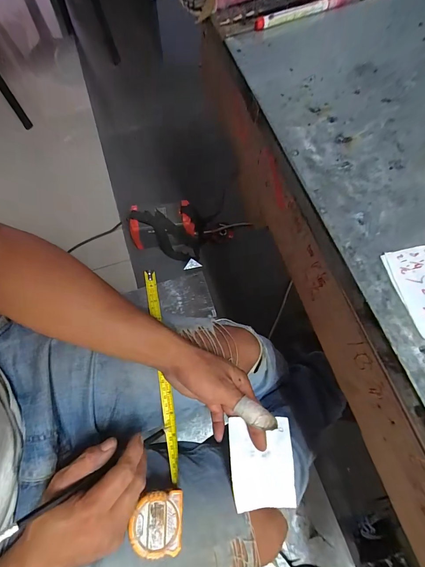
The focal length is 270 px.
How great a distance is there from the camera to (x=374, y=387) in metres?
0.257

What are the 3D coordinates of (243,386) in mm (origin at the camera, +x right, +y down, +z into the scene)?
(34, 123, 321)

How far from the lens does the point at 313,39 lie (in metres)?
0.365

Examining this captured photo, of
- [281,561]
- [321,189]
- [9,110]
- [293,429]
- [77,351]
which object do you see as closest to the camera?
[321,189]

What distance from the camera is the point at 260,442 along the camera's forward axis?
32.7 centimetres

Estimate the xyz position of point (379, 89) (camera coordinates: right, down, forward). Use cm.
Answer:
(17.8, -20.7, 32.8)

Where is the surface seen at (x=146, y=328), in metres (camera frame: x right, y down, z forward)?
(-0.079, 0.054, 0.315)

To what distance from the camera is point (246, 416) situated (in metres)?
0.283

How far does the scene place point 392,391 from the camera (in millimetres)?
234

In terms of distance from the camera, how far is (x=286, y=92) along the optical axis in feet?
1.075

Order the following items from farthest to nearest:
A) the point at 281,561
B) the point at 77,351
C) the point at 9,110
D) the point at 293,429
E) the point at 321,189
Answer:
the point at 9,110
the point at 281,561
the point at 293,429
the point at 77,351
the point at 321,189

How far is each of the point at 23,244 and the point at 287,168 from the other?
0.958 feet

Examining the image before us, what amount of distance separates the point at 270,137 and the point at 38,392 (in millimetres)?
383

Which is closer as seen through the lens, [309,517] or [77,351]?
[77,351]

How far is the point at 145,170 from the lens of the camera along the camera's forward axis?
147.6 centimetres

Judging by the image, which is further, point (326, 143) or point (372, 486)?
point (372, 486)

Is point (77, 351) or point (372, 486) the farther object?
point (372, 486)

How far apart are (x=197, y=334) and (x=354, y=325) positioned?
0.200 meters

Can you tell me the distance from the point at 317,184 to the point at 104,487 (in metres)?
0.350

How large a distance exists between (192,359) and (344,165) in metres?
0.253

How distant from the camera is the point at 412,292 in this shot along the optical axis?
0.777 feet

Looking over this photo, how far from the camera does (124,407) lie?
13.15 inches

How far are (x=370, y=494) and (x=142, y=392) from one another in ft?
2.356
